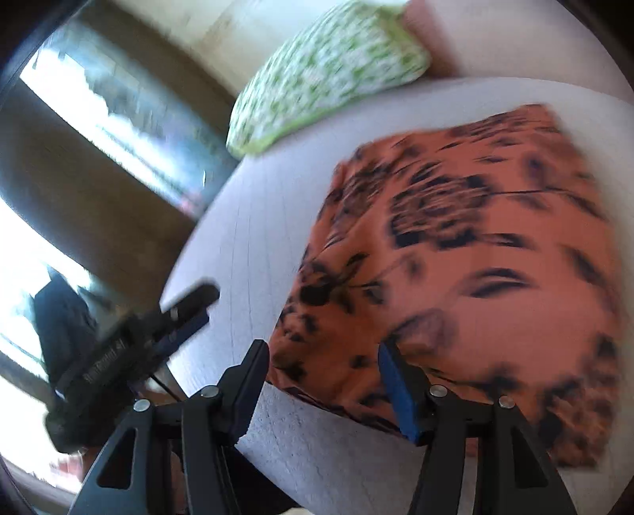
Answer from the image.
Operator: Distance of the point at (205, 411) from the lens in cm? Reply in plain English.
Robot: The camera sees the point at (205, 411) at a depth of 6.4 cm.
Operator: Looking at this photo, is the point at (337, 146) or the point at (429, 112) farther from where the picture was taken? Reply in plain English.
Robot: Of the pair the point at (337, 146) and the point at (429, 112), the one farther out is the point at (337, 146).
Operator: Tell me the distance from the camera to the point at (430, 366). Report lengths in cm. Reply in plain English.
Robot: The depth of the point at (430, 366) is 9.9 cm.
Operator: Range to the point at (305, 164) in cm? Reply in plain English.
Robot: Relative to the camera, the point at (305, 164) sits at a depth of 40.1 cm.
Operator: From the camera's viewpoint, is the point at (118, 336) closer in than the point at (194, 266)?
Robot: yes
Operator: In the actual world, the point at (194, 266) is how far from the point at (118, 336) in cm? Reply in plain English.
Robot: The point at (194, 266) and the point at (118, 336) sit about 41.9 cm from each other.
